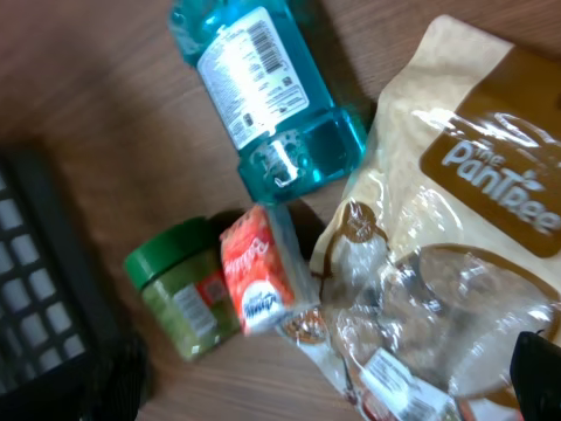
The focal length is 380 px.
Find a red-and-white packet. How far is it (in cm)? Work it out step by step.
Pixel: (275, 290)
Endpoints: (243, 216), (284, 318)
Apparent size = √((284 − 243)² + (318 − 216)²) = 110 px
True size ≈ 6.9 cm
Distance from the camera = focal length × true size / apparent size = 380 × 6.9 / 110 = 23.8 cm
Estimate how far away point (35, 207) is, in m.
0.370
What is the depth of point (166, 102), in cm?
28.7
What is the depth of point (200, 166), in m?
0.290
